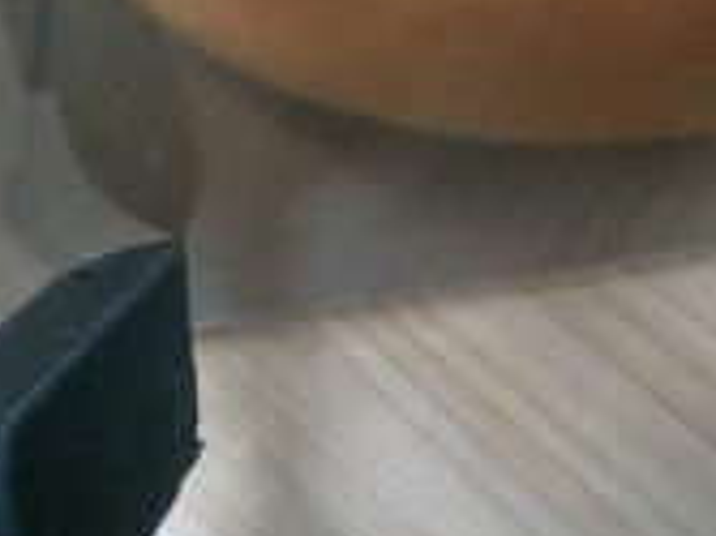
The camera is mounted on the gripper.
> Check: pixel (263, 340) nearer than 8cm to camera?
No.
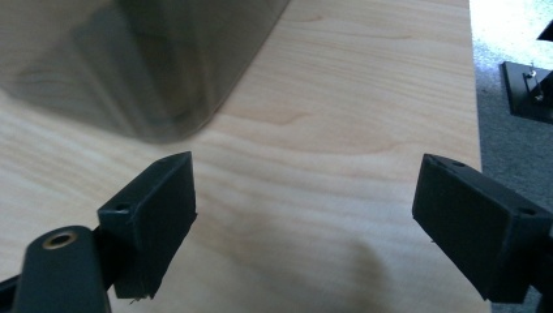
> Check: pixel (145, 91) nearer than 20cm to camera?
Yes.
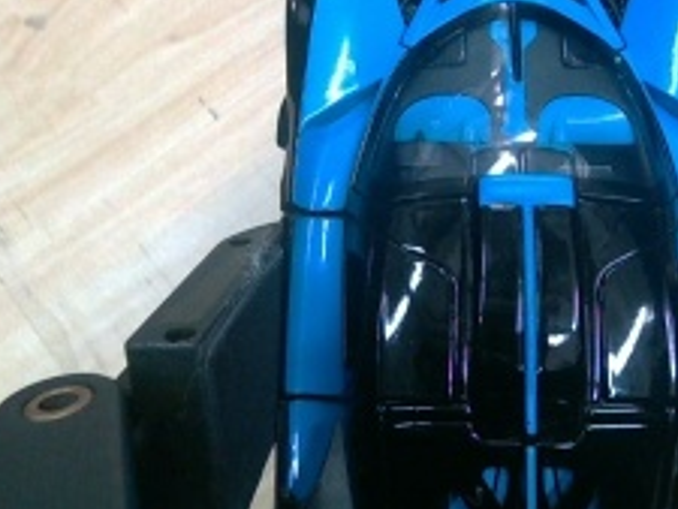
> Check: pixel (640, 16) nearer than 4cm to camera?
No.
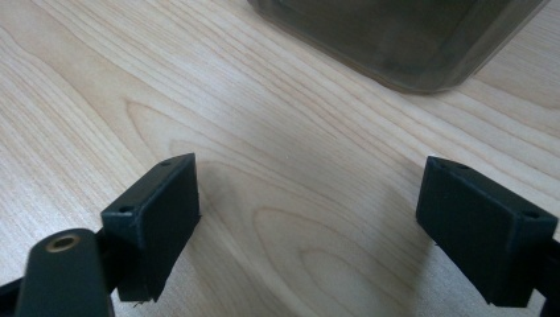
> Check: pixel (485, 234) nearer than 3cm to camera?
No.
